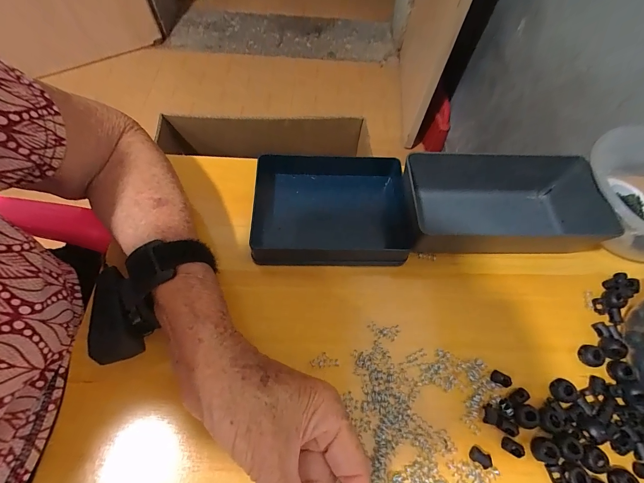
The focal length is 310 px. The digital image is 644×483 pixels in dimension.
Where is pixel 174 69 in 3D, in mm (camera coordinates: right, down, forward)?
(-538, -629, 1132)

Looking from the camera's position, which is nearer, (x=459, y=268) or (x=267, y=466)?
(x=267, y=466)

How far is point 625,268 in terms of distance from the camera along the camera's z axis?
311 mm

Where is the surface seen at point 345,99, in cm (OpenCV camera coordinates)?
(10.2, -61.3, 133.0)

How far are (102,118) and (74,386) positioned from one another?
0.680 ft

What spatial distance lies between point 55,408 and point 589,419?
1.327 ft

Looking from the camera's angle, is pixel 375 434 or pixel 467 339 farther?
pixel 467 339

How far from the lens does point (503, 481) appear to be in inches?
8.88

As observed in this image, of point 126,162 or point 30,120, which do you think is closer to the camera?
point 30,120

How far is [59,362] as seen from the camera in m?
0.237

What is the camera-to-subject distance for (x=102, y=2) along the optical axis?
91.6cm

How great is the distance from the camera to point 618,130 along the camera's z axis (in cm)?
32.3

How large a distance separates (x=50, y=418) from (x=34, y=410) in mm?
12

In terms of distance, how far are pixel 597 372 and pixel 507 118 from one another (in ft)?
2.150

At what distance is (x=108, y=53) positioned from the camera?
105.5 cm

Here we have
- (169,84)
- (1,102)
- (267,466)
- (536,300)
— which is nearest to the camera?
(267,466)

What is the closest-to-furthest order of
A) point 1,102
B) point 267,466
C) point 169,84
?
point 267,466
point 1,102
point 169,84

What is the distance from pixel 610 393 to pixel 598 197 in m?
0.185

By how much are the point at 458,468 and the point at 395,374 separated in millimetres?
75

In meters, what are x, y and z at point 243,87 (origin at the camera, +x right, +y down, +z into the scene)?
(-0.299, -0.582, 1.171)

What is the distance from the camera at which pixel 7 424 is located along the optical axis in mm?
207

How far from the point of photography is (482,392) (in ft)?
0.820

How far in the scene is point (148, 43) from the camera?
3.537 feet
